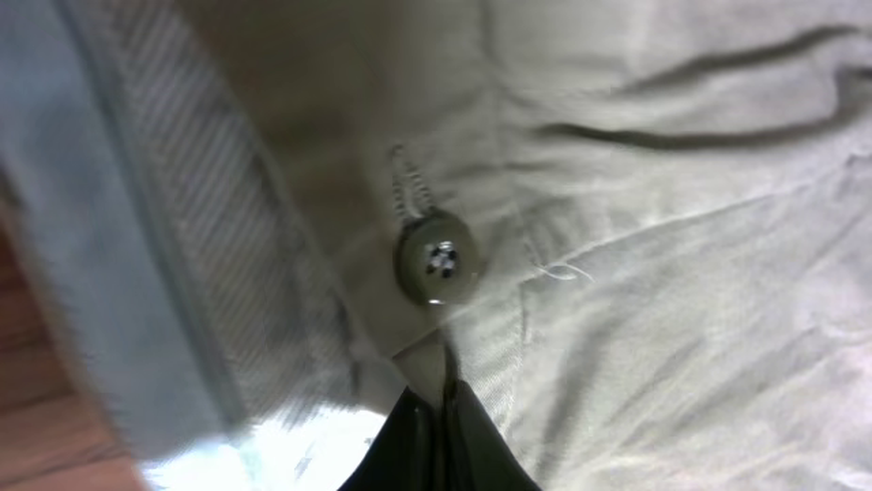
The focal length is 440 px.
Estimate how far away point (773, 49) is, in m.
0.128
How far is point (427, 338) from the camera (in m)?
0.109
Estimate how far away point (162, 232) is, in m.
0.084
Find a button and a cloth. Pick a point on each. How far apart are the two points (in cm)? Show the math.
Button: at (438, 259), depth: about 10.4 cm
Cloth: at (636, 135), depth: about 12.2 cm
Difference across the image: about 6.5 cm
Depth difference = 12.2 - 10.4 = 1.8 cm
Total distance = sqrt(difference across the image^2 + depth difference^2) = sqrt(6.5^2 + 1.8^2) = 6.7 cm
